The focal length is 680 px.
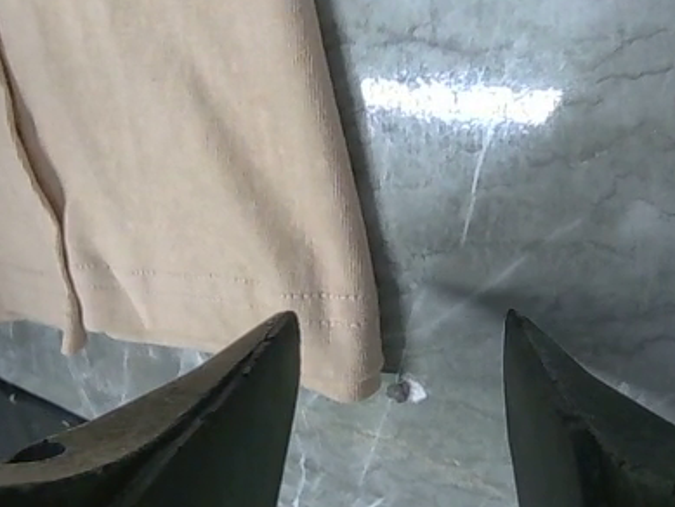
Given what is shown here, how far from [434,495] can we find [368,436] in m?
0.025

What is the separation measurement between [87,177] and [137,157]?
0.029m

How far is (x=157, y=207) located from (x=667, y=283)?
0.142m

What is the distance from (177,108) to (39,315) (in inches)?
5.36

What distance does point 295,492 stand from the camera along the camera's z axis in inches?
9.35

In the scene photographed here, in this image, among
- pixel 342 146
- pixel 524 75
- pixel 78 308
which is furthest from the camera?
pixel 78 308

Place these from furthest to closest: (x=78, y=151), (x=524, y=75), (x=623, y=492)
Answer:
(x=78, y=151)
(x=524, y=75)
(x=623, y=492)

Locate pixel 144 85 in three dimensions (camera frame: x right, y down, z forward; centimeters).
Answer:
(-5.1, -4.5, 19.0)

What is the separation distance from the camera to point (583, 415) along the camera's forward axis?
0.085m

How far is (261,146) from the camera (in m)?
0.169

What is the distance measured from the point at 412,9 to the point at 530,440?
86 mm

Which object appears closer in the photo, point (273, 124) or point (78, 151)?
point (273, 124)

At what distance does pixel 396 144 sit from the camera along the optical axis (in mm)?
152

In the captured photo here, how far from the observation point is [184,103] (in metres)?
0.183

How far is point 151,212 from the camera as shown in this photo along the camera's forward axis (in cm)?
20.9

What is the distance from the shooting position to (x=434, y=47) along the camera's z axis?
13.6 centimetres

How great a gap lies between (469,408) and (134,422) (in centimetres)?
10.2

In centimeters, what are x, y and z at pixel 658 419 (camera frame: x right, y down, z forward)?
(4.1, 2.2, 8.4)

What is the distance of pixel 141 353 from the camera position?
260 millimetres

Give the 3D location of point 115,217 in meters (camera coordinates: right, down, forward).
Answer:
(-0.068, -0.011, 0.221)

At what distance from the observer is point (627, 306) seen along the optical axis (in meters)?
0.133

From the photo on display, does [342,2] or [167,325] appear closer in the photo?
[342,2]

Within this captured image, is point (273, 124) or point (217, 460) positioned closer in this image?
point (217, 460)
